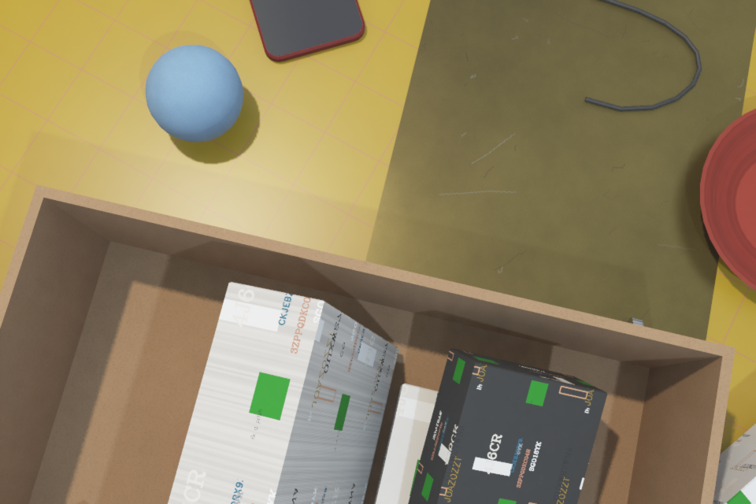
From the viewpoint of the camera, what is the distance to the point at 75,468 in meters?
0.535

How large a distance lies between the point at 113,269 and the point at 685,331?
0.404 metres

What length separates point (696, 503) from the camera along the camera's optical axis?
426 millimetres

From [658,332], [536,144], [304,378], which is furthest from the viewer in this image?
[536,144]

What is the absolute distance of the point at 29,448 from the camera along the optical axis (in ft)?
1.677

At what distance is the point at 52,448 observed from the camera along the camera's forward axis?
53.7 cm

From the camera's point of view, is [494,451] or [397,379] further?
[397,379]

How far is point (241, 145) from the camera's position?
0.585 m

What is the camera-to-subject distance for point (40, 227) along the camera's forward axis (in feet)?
1.496

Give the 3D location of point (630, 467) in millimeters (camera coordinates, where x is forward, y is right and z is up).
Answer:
(538, 170, -145)

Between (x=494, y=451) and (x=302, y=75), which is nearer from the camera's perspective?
(x=494, y=451)

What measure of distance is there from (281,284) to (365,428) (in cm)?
12.5

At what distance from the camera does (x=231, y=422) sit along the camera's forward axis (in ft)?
1.246

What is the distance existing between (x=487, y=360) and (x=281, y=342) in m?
0.138

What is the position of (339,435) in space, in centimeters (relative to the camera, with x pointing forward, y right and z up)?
(44.5, -2.1, -10.2)

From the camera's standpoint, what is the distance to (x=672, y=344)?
0.437m

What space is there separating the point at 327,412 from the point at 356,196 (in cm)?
20.3

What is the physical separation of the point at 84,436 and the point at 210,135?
0.725 feet

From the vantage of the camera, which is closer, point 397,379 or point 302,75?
point 397,379

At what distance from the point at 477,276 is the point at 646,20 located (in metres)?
0.237

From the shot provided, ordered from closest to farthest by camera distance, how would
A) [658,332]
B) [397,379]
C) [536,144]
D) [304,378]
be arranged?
[304,378] < [658,332] < [397,379] < [536,144]

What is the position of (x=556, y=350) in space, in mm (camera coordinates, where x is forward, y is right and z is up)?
(553, 123, -68)

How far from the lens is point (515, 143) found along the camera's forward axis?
0.586 metres
